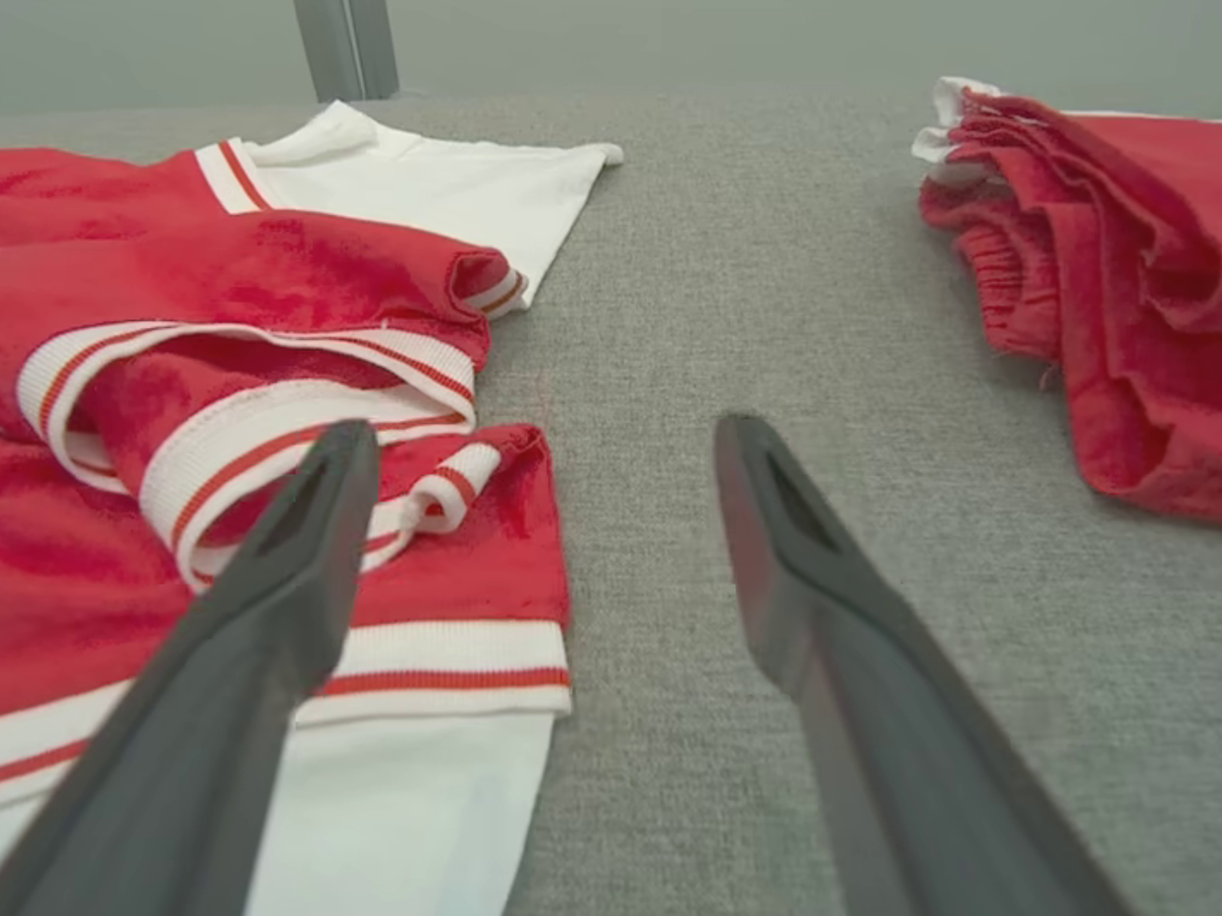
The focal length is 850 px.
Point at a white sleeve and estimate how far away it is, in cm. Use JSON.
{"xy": [495, 195], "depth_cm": 28.7}
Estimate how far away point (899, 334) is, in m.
0.233
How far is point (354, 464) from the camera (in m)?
0.097
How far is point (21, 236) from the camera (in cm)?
27.1
